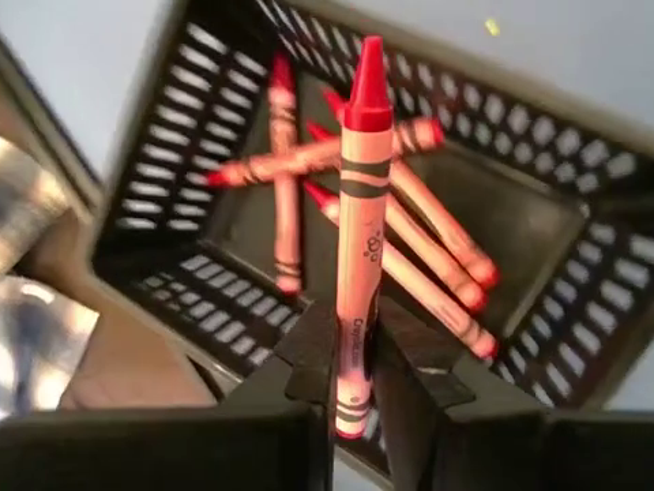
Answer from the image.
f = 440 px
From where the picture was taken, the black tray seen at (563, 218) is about 0.150 meters away.
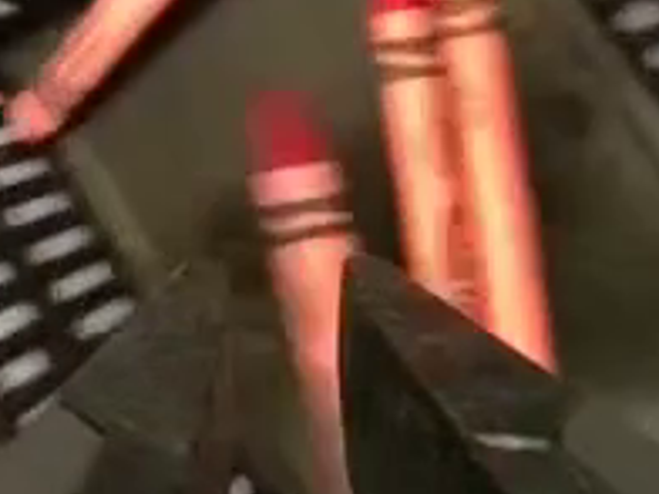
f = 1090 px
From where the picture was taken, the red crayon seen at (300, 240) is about 0.173 meters away.
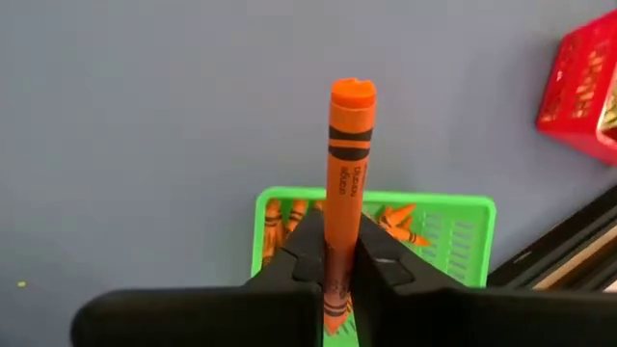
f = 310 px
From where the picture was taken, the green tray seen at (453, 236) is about 0.219 meters away.
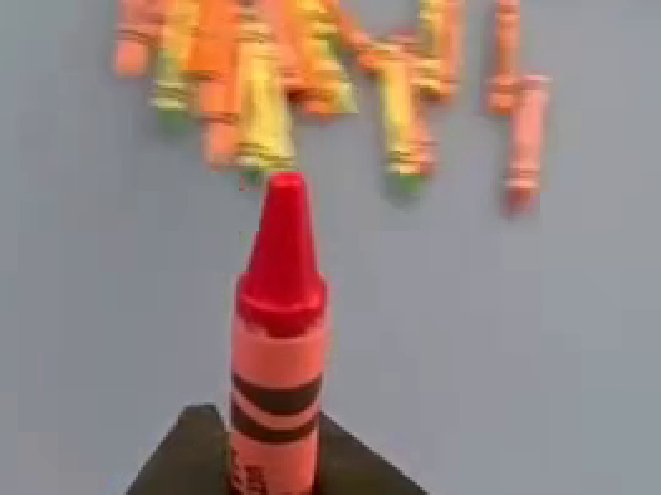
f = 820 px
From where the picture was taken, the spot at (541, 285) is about 0.387 meters away.
